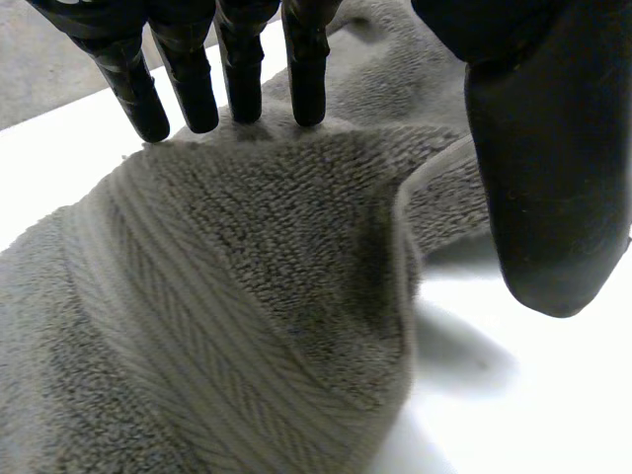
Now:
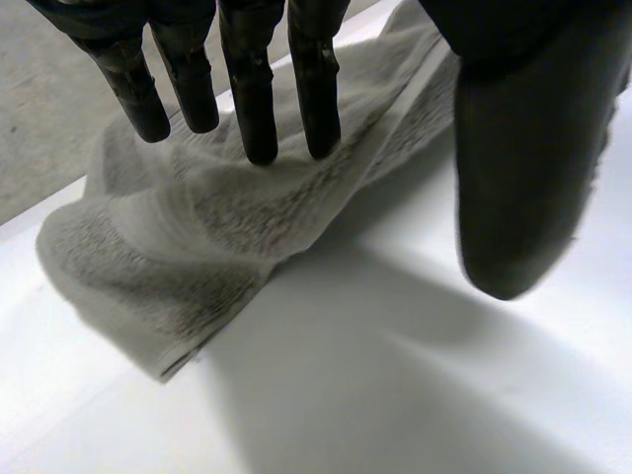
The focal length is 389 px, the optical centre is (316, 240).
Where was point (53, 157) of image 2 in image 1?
[30, 83]
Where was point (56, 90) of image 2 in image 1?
[39, 15]
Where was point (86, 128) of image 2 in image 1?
[66, 60]
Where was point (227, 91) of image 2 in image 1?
[212, 47]
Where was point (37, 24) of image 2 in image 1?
out of view
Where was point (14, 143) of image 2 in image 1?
out of view
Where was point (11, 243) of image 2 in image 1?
out of view
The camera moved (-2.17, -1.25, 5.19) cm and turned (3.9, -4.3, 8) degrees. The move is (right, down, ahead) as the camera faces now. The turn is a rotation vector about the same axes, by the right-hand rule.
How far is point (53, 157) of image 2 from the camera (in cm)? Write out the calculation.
In image 1: (30, 83)
Lens distortion: small
With the camera's turn undone = (30, 83) rotated by (-3.9, 4.3, -8) degrees = (62, 156)
Disparity in x = 62 - 53 = 9 px, too small to triangulate
Estimated depth ≈ 58.0 cm
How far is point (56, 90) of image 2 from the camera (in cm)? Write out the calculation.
In image 1: (39, 15)
Lens distortion: small
With the camera's turn undone = (39, 15) rotated by (-3.9, 4.3, -8) degrees = (65, 94)
Disparity in x = 65 - 56 = 9 px, too small to triangulate
Estimated depth ≈ 55.9 cm
